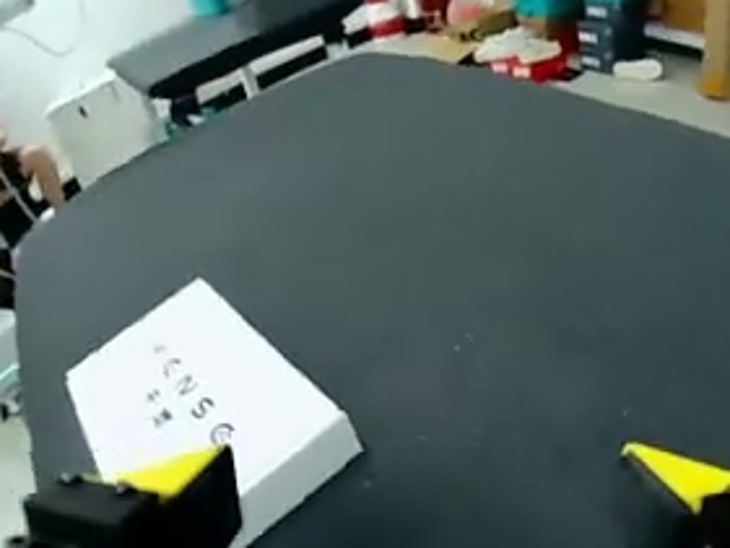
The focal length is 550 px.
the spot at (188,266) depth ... 54.3cm.
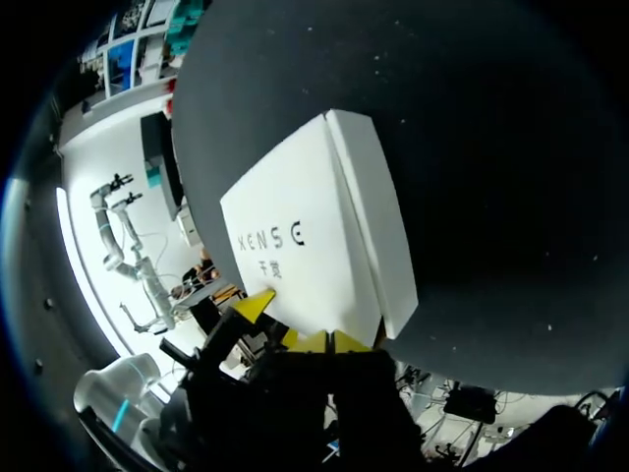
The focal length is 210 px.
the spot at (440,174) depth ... 9.9cm.
